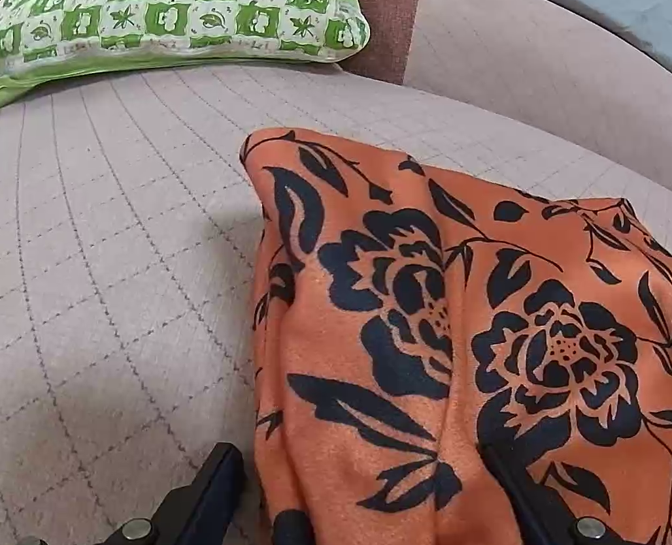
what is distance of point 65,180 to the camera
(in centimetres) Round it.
Roughly 23 cm.

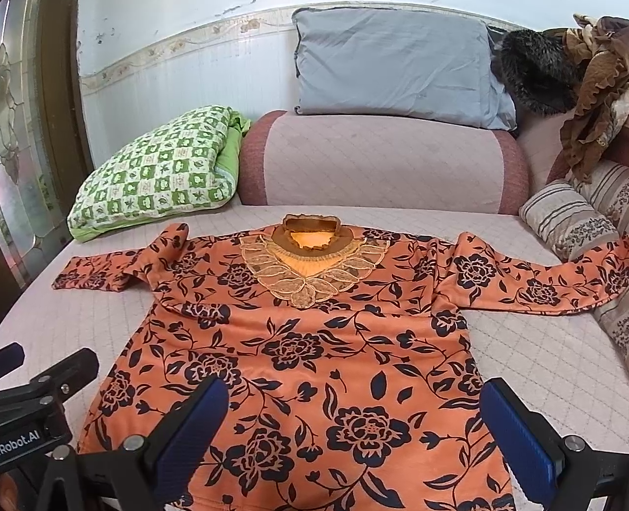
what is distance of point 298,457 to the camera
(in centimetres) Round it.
Roughly 23 cm.

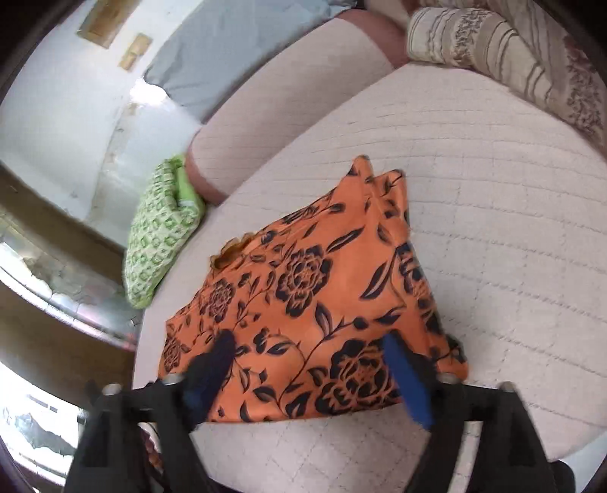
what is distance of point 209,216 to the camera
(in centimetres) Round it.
Roughly 69 cm.

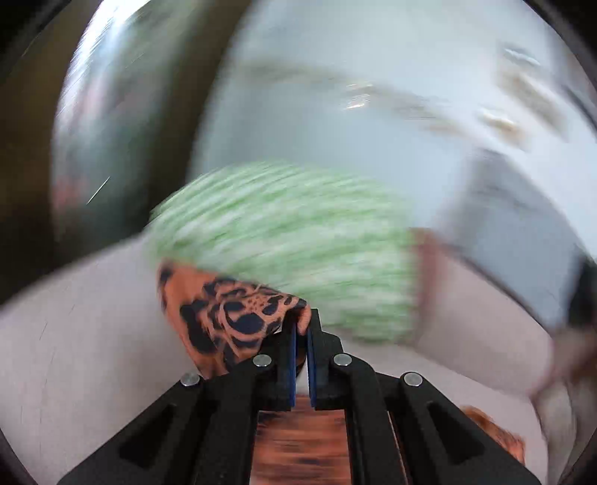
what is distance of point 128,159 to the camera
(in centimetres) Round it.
Roughly 56 cm.

